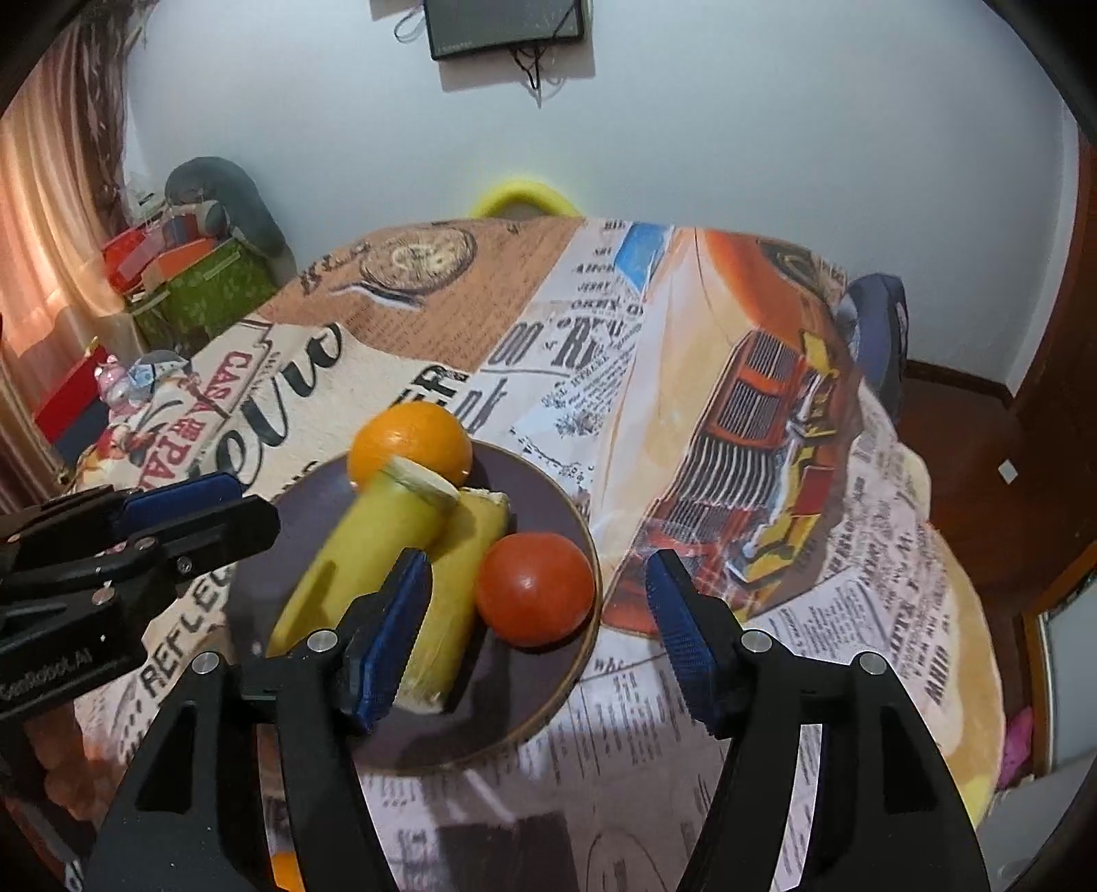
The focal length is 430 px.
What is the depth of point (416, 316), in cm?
38.3
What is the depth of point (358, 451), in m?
0.20
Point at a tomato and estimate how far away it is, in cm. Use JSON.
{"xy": [535, 590], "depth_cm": 15.8}
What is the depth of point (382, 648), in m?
0.08
